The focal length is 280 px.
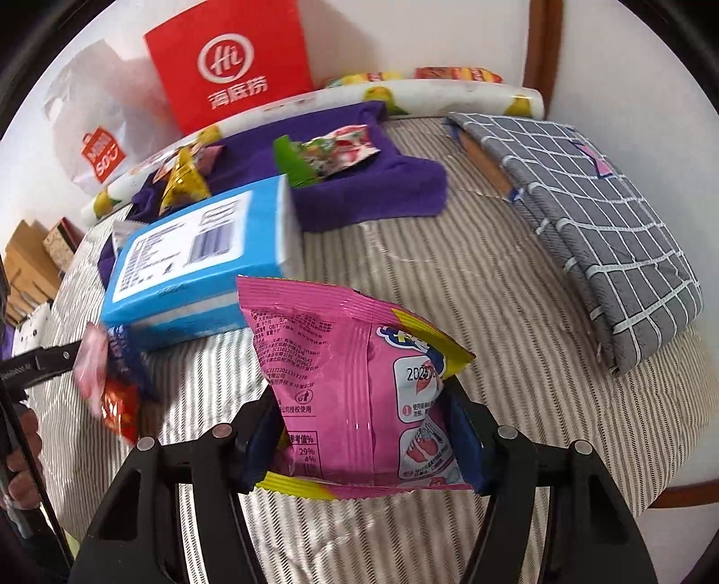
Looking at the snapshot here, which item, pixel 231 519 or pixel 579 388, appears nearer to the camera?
pixel 231 519

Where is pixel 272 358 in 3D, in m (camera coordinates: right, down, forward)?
(-0.032, 0.018, 0.090)

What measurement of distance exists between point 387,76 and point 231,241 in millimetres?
430

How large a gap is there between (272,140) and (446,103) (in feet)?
0.843

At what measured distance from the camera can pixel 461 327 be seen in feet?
0.538

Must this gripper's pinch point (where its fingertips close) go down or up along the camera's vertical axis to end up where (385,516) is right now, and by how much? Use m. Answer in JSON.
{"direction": "down", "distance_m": 0.073}

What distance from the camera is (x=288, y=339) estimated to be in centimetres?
9.4

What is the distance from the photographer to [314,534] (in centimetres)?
10.8

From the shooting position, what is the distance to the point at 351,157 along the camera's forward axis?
25.6 centimetres

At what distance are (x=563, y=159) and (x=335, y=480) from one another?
37.0cm

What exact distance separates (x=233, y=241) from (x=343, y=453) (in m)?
0.122

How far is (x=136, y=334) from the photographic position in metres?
0.151

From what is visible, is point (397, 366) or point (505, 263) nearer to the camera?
point (397, 366)

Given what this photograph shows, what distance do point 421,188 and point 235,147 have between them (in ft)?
0.908

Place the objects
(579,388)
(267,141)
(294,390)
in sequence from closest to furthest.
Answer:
(294,390), (579,388), (267,141)

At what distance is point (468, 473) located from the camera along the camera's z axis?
0.235ft

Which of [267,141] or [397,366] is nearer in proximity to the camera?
[397,366]

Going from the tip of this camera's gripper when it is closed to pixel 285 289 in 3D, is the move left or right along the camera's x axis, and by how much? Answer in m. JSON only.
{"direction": "left", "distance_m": 0.032}

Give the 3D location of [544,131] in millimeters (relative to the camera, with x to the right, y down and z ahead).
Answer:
(241, -234, 259)

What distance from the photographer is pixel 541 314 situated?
0.535 ft

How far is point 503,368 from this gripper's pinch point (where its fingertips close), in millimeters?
84

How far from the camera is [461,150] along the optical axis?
0.935 ft

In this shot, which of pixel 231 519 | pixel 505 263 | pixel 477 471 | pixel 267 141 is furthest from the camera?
pixel 267 141

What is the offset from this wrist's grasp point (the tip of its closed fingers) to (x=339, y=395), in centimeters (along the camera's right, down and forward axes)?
(-1.0, -0.7, -4.3)

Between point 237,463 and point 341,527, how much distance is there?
89mm

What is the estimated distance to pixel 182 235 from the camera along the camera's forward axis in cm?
15.1

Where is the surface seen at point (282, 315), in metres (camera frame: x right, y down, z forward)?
(-0.030, 0.004, 0.099)
